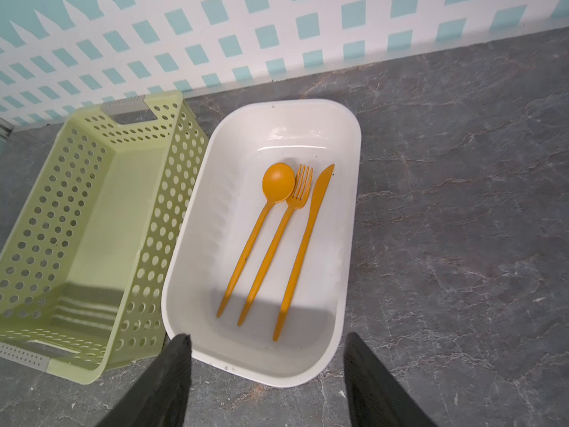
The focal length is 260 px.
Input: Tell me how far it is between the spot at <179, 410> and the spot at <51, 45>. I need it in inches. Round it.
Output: ~23 inches
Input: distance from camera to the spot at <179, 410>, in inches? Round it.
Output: ~3 inches
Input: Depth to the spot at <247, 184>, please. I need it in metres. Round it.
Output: ~0.33 metres
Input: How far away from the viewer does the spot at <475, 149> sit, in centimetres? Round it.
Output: ~28 centimetres
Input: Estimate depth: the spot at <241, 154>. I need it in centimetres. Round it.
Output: ~33 centimetres
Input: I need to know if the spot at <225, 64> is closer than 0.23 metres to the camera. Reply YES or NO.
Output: NO
